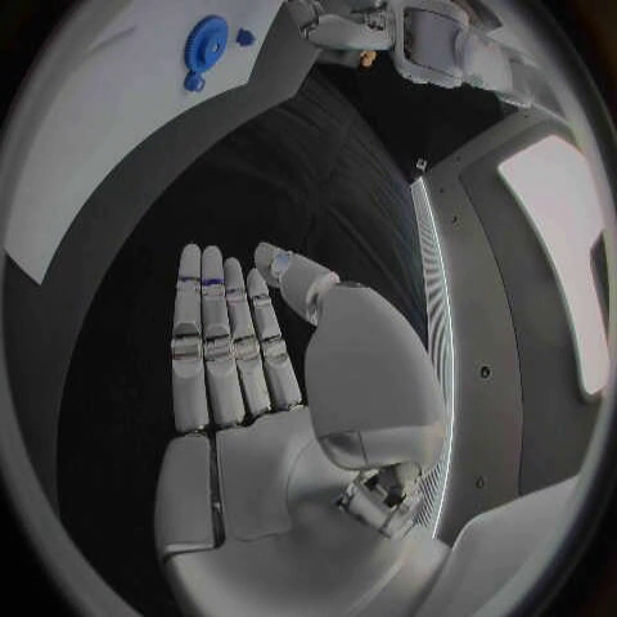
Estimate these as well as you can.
A string stretched from point x=417, y=273 to point x=368, y=151 would measure 1.282m.
Checking point x=357, y=216 against point x=364, y=170, the farther from the camera turns out to be point x=364, y=170.
The camera depth at point x=161, y=183 is 0.203m.
The photo places point x=270, y=181 at a depth of 0.776m.
